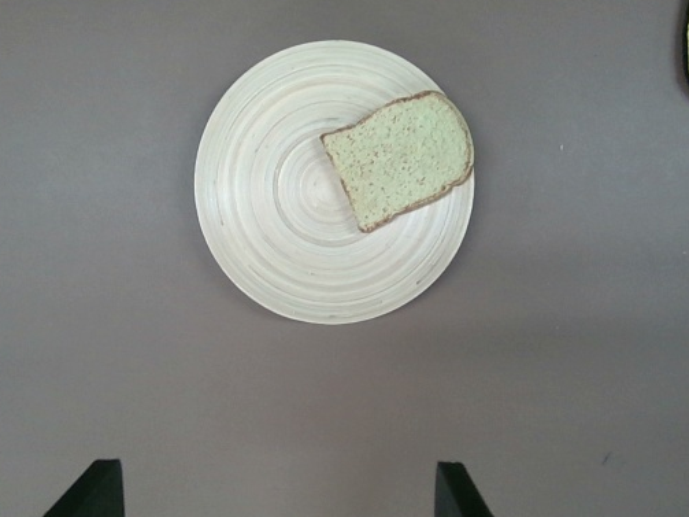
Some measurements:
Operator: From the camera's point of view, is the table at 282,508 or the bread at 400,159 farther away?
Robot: The table.
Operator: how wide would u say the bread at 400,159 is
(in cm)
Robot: Approx. 14.4 centimetres.
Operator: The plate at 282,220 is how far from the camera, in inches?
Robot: Approx. 24.0 inches.
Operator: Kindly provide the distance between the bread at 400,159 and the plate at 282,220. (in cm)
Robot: Approx. 14.8 centimetres.
